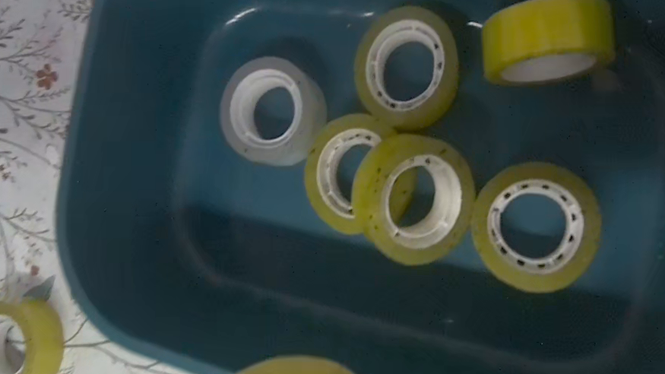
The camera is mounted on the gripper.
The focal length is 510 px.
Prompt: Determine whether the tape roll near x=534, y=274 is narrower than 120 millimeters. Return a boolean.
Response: true

